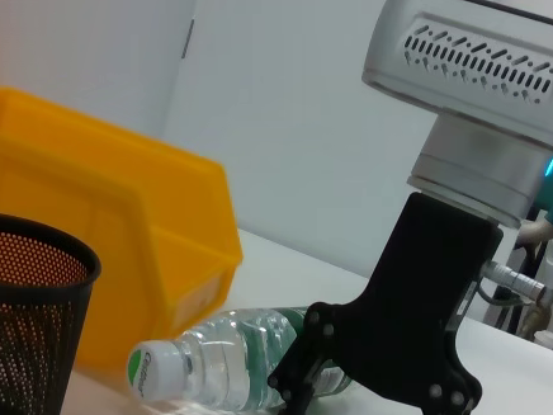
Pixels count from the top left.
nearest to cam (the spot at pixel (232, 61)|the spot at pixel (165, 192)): the spot at pixel (165, 192)
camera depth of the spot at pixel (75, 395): 428 millimeters
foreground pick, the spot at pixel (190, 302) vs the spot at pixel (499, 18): the spot at pixel (499, 18)
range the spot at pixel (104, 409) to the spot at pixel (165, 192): 177 millimeters
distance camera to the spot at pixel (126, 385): 456 millimeters
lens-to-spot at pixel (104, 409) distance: 425 millimeters
